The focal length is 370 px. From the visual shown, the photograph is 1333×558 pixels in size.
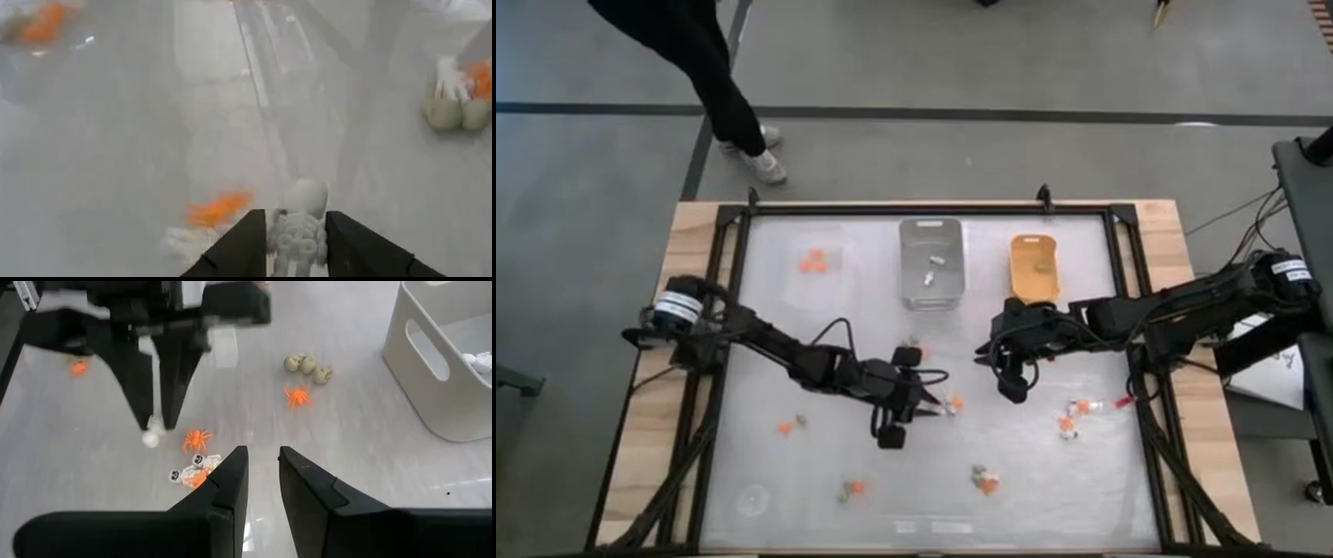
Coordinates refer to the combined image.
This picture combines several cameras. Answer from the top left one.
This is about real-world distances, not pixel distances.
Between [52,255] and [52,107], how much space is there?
0.099 m

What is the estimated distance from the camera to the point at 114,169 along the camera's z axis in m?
0.189

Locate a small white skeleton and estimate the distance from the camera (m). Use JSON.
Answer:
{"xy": [296, 240], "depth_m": 0.099}

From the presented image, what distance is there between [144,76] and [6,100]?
81 millimetres

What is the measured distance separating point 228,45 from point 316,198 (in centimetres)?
17.5

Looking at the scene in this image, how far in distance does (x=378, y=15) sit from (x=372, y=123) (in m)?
0.119

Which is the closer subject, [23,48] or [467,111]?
[467,111]

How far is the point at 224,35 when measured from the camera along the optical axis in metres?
0.269

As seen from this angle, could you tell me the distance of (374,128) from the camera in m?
0.202

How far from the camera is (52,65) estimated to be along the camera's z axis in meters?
0.252

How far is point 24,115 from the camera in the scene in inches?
8.64

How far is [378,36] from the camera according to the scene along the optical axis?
263mm

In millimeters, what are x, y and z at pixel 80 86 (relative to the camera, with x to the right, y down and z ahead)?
(-101, -31, 235)

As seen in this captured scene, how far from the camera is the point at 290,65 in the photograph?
243 millimetres

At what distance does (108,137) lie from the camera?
8.05 inches

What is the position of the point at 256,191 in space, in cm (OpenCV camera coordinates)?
(0.5, 2.5, 17.6)

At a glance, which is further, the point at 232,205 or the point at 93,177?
the point at 93,177

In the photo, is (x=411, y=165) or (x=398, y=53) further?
(x=398, y=53)
